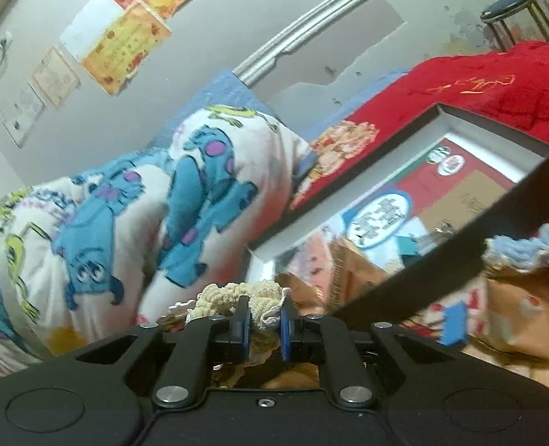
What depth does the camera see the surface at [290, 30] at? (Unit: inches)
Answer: Around 42.9 inches.
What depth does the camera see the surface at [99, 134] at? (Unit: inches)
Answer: Around 47.4 inches.
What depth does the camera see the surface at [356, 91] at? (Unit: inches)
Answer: Around 46.0 inches.
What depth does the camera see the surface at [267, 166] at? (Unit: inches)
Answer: Around 20.3 inches.
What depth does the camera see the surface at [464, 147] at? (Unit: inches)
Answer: Around 10.9 inches.
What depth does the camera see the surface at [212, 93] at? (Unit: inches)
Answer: Around 45.7 inches.
